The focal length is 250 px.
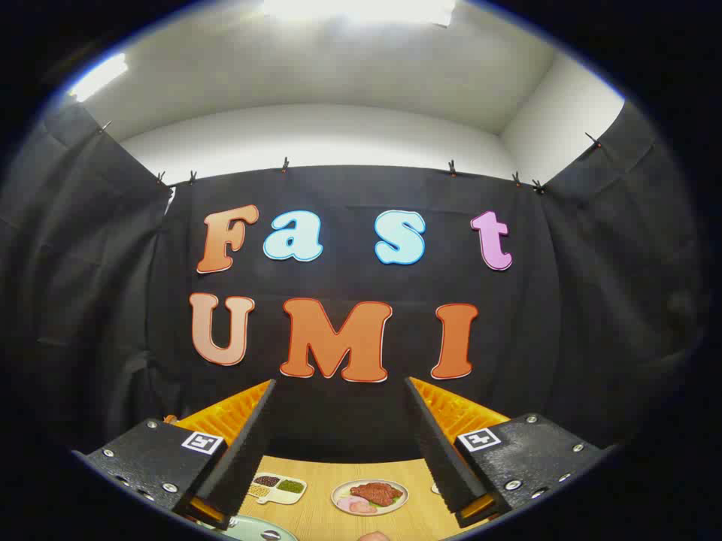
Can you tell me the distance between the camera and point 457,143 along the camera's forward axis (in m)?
1.637

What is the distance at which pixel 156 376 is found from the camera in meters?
0.725

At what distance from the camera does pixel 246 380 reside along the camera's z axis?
754mm

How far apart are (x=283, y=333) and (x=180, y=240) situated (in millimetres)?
674

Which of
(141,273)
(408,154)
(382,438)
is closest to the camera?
(382,438)

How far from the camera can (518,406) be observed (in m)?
0.706

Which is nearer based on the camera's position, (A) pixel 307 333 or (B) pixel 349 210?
(A) pixel 307 333

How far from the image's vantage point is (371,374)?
758 millimetres

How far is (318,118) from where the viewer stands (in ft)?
5.162

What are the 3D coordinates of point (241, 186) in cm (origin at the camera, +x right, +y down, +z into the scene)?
(-52.5, -43.7, 94.7)

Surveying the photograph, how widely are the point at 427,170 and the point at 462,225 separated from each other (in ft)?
1.119

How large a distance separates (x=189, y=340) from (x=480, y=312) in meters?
1.146

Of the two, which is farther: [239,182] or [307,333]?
[239,182]

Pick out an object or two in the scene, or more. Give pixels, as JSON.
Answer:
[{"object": "white divided tray", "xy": [277, 488]}, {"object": "pale green plate", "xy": [253, 528]}, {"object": "bench", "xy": [313, 518]}]

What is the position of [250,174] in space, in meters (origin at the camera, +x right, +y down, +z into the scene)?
(-0.494, -0.512, 0.970)

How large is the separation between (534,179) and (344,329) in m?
1.251

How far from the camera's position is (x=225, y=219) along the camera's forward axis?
2.937 feet

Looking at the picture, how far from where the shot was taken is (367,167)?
0.991 m
